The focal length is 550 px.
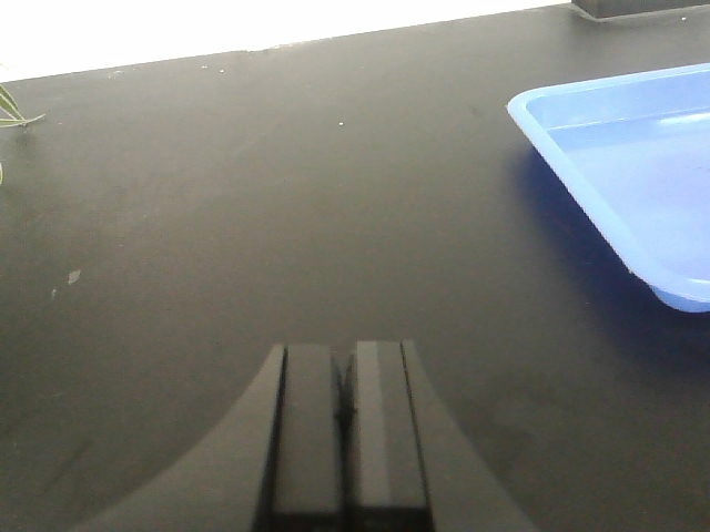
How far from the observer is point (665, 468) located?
0.22 metres

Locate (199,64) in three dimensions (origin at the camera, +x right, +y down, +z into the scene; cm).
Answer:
(-19.1, -23.6, 73.0)

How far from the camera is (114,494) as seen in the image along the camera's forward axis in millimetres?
240

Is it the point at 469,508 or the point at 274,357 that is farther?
the point at 274,357

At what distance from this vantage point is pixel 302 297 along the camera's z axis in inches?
12.98

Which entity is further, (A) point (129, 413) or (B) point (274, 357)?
(A) point (129, 413)

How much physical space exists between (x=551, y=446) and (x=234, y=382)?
152 millimetres

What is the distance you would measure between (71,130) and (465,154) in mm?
431

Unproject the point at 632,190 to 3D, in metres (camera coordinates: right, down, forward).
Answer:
(0.193, -0.035, 0.369)

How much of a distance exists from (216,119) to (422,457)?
0.54 meters

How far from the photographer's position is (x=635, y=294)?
0.964 ft

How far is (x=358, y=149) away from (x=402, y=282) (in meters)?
0.18

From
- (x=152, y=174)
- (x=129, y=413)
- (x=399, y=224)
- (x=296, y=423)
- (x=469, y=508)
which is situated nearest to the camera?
(x=469, y=508)

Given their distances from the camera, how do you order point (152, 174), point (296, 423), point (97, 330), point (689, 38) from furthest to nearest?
point (689, 38)
point (152, 174)
point (97, 330)
point (296, 423)

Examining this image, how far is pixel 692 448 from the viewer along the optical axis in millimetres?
222

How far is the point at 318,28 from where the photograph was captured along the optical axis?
75.8cm

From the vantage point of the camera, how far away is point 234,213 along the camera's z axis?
42.0 cm

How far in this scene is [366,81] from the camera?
2.006ft

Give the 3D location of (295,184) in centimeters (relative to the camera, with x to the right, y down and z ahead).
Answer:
(-3.9, -4.7, 44.3)

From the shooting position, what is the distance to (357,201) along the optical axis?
409mm

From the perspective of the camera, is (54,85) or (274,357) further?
(54,85)

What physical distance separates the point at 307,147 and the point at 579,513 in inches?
14.32

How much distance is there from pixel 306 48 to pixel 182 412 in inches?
22.62
